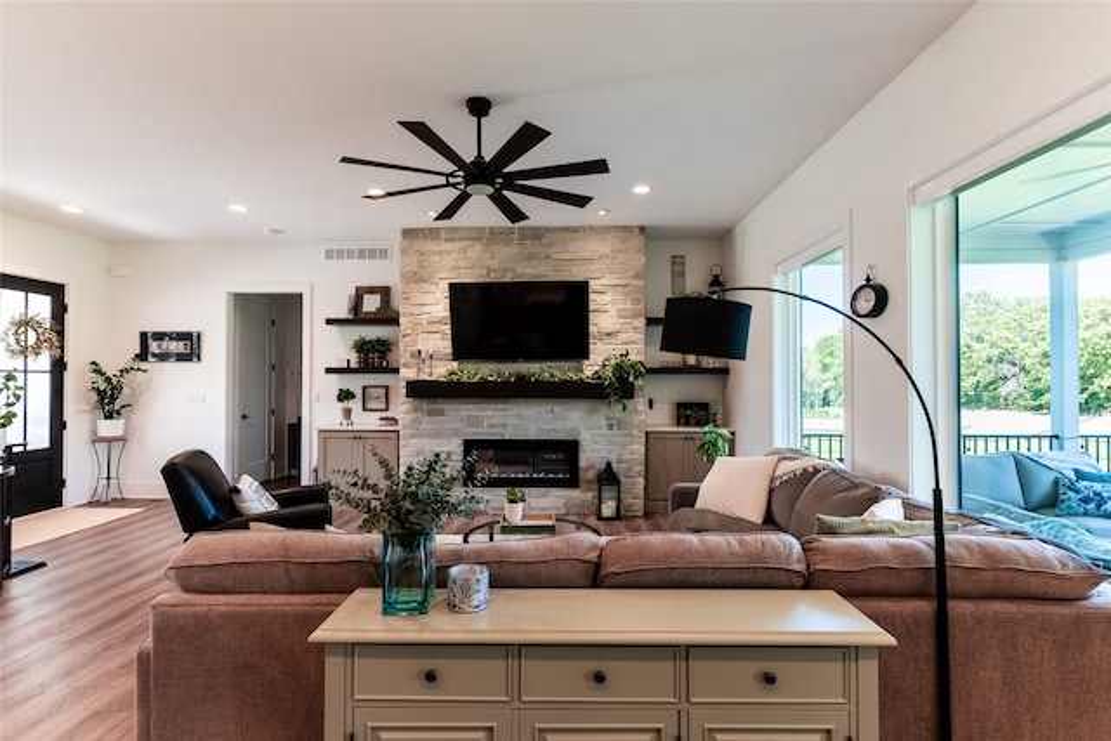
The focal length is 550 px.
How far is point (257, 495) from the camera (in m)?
3.22
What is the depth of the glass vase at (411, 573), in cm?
153.7
